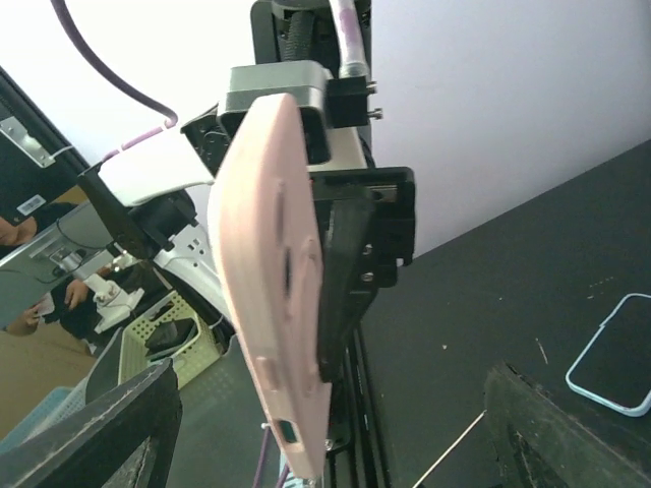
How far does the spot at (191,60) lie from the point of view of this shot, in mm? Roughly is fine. 671 mm
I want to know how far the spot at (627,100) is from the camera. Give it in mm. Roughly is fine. 716 mm
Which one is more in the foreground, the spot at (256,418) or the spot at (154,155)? the spot at (154,155)
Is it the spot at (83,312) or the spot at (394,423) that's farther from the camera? the spot at (83,312)
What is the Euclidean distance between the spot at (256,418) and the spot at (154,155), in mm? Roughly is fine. 477 mm
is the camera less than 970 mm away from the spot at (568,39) yep
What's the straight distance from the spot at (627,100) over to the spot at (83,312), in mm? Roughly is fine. 1657 mm
